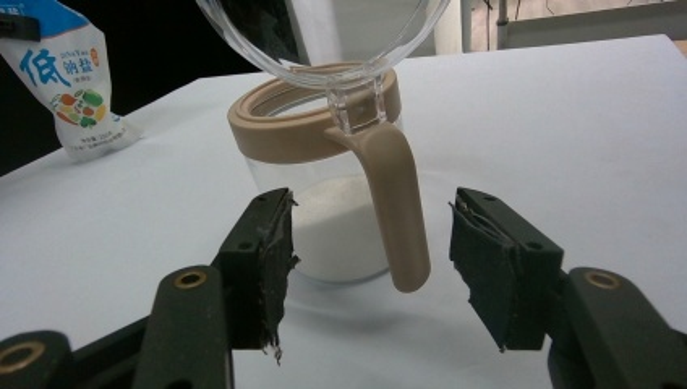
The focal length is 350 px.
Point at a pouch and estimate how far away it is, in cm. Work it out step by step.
Position in the image: (68, 86)
Endpoints: (33, 94), (106, 45)
Span in the image = √((106 − 33)² + (94 − 45)²) = 88 px
Physical span ≈ 9.4 cm
Distance from the camera = focal length × physical span / span in the image = 350 × 9.4 / 88 = 37.4 cm
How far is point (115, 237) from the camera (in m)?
0.274
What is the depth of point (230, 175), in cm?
31.7
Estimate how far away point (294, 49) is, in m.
0.100
